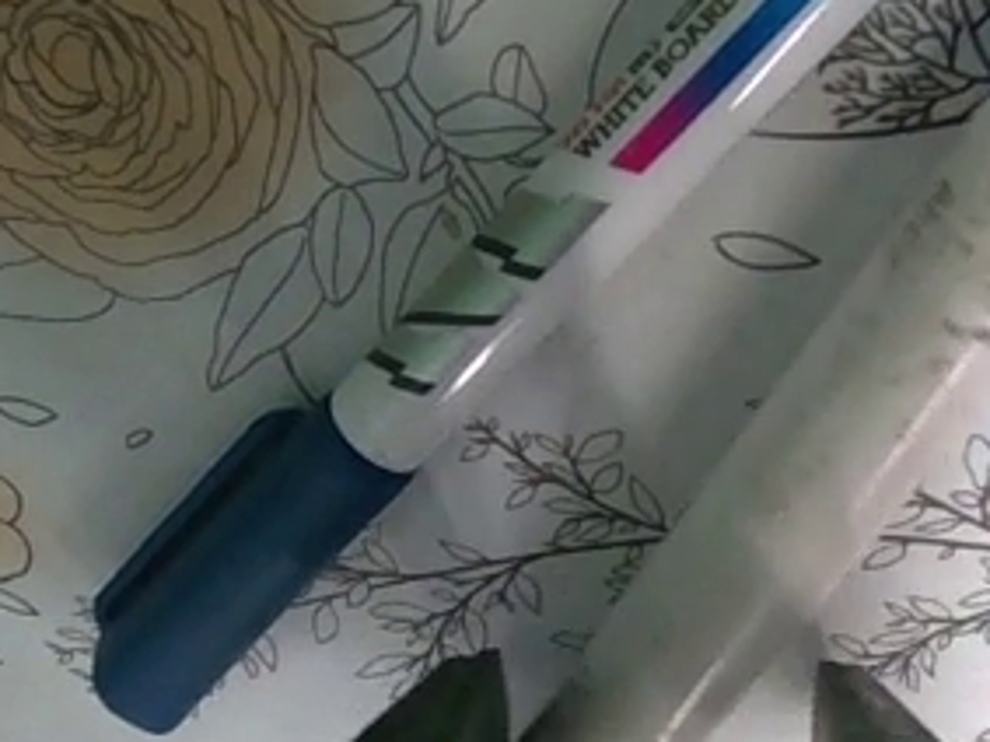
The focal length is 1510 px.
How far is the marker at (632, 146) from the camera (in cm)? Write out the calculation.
Physical span ~ 1.0 cm
Endpoints: (592, 107), (682, 195)
Span in the image = sqrt((682 - 592)**2 + (195 - 107)**2) = 126 px
Distance = focal length * physical span / span in the image = 1510 * 1.0 / 126 = 12.0 cm
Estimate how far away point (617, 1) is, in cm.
11.9
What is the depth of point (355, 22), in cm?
12.1
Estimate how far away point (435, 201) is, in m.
0.13
